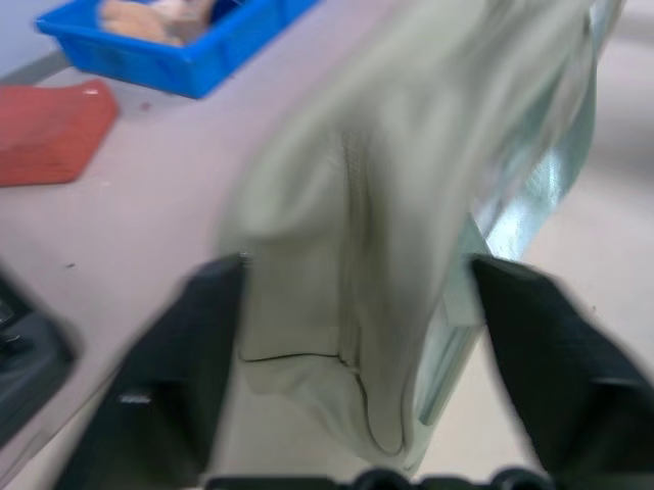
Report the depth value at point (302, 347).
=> approximately 0.142 m
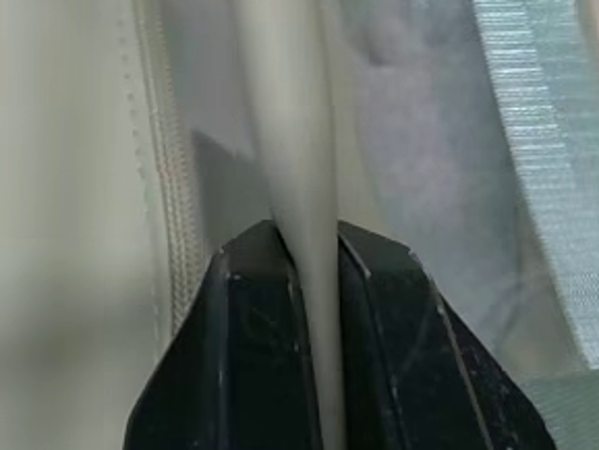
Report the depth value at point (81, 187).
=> approximately 0.111 m
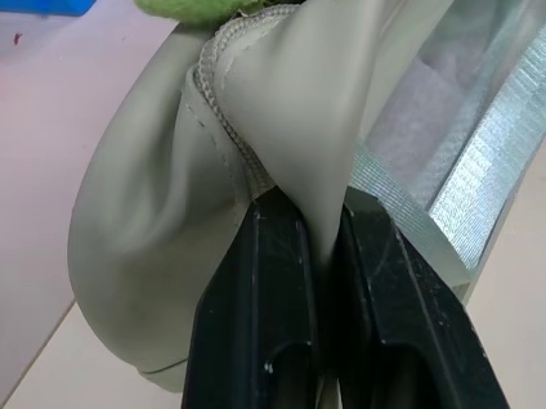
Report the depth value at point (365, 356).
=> approximately 0.063 m
